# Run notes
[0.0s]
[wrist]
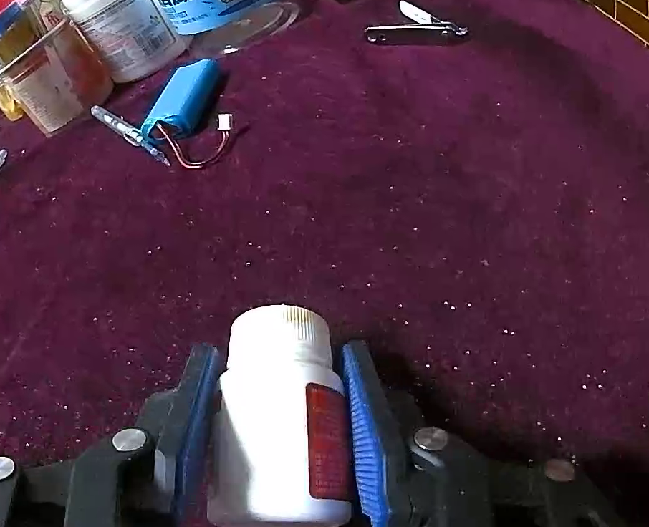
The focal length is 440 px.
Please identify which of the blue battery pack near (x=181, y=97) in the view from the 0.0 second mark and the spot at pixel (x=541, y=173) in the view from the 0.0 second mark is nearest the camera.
the spot at pixel (x=541, y=173) in the view from the 0.0 second mark

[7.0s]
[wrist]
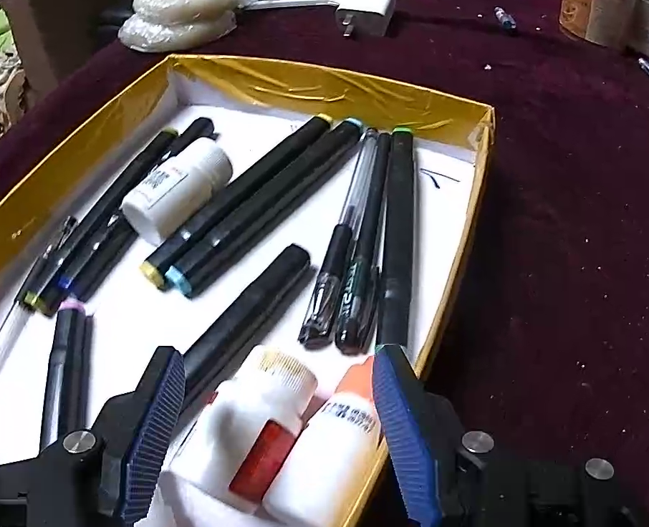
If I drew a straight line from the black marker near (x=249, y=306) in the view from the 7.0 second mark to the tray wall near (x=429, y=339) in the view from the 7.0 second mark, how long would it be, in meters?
0.076 metres

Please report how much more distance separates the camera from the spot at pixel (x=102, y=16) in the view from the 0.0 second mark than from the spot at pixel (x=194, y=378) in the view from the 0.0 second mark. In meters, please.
0.170 metres

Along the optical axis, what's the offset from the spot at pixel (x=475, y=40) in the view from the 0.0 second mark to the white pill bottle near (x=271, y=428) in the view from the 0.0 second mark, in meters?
-0.113 metres

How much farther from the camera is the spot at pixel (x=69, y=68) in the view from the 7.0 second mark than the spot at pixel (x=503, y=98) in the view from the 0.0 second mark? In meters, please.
0.925 metres

